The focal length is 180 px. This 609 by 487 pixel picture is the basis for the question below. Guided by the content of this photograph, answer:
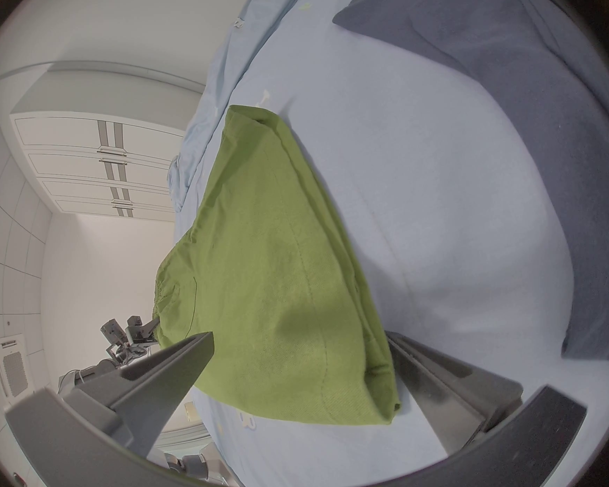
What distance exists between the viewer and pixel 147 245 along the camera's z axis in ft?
5.859

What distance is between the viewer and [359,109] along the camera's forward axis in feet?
0.312

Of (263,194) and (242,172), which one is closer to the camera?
(263,194)

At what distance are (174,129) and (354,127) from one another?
1.322m

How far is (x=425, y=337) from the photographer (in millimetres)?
62

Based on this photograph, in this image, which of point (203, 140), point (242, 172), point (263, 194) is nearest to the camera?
point (263, 194)

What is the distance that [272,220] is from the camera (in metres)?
0.127

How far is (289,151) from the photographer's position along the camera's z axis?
13.3 cm

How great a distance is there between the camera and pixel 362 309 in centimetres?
8.2

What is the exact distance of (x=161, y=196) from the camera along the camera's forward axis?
4.819 ft

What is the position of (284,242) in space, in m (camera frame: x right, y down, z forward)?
(-0.013, -0.001, 0.114)

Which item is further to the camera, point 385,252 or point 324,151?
point 324,151

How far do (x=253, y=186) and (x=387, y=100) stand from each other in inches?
4.71

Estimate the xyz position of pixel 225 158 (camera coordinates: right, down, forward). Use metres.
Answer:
(-0.083, -0.091, 0.171)

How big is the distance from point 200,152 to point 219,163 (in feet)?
1.509

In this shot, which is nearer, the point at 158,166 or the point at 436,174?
the point at 436,174

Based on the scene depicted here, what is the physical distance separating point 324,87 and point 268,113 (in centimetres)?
5.8

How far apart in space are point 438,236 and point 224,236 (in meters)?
0.184

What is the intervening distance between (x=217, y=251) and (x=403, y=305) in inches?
7.40

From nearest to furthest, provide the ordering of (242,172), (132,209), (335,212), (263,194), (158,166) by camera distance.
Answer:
(335,212), (263,194), (242,172), (158,166), (132,209)

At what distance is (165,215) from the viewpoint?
1.810m

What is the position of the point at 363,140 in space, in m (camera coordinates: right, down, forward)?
(0.034, -0.059, 0.094)

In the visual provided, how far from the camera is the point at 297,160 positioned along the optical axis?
0.415 feet
